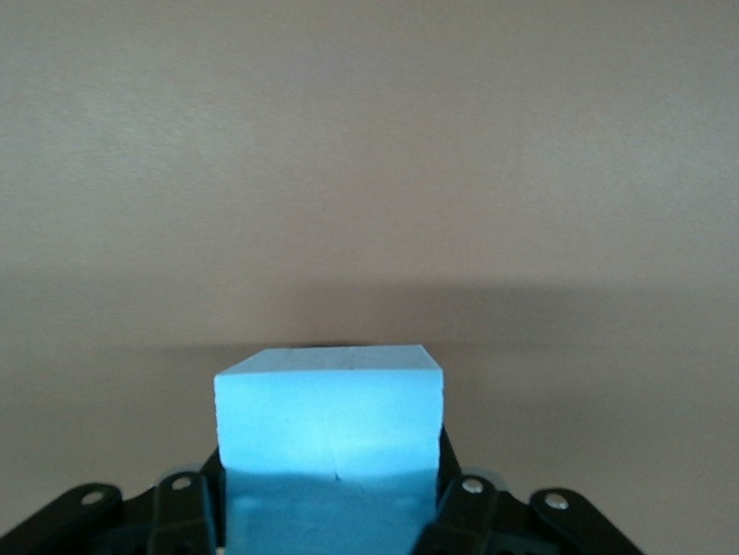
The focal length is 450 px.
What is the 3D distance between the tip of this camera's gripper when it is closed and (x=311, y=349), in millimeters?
40

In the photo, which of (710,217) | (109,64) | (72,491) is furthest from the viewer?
(710,217)

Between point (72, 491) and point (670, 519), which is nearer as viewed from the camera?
point (72, 491)

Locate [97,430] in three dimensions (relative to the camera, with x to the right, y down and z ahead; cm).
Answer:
(-12.7, 7.0, 20.5)

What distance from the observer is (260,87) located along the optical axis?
0.630ft

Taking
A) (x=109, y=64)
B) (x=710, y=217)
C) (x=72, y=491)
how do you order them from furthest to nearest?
(x=710, y=217)
(x=109, y=64)
(x=72, y=491)

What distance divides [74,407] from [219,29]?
180 mm

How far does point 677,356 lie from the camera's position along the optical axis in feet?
0.723

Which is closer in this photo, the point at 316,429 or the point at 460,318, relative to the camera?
the point at 316,429

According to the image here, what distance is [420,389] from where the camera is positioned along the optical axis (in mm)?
119

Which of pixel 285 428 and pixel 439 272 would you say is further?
pixel 439 272

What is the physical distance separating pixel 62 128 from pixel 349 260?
0.440ft

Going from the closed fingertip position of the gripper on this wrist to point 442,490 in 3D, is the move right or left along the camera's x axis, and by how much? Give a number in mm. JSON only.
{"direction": "right", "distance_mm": 30}

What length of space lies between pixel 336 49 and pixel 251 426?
158 mm

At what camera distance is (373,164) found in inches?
7.84

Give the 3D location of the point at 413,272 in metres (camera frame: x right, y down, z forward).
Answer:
(0.019, -0.003, 0.206)

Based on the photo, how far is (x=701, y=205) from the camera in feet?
0.695

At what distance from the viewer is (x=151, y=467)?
209 mm

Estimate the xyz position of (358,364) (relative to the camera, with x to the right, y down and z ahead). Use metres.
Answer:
(-0.004, 0.025, 0.131)

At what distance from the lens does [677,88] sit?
0.205 metres

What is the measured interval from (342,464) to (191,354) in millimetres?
112

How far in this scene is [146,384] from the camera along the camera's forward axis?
0.668 feet

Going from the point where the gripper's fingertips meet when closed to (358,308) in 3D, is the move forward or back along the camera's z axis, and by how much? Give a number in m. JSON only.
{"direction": "forward", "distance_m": 0.042}

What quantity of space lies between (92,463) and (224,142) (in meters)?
0.160

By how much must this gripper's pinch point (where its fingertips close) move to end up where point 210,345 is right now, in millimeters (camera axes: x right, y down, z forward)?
(-63, -30, 40)

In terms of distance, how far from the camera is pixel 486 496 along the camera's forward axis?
0.109 m

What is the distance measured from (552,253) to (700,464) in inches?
5.43
